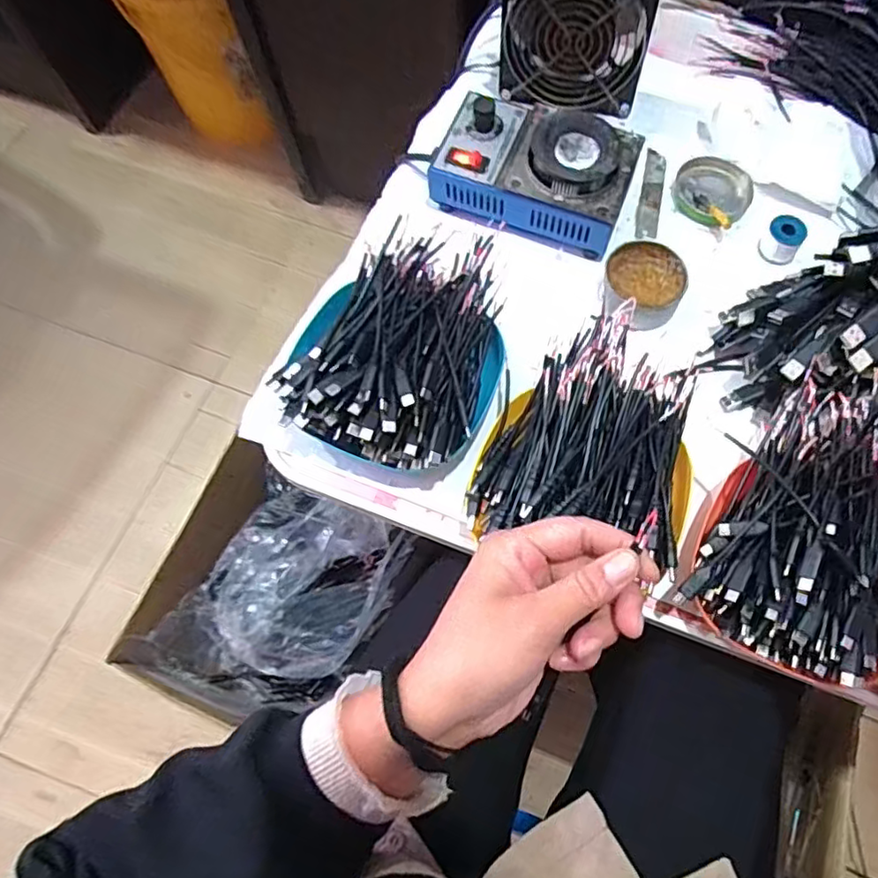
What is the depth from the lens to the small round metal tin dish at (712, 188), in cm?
53.2
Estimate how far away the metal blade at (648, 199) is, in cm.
53.4
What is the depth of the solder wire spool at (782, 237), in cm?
50.7
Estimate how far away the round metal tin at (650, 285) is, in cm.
49.0
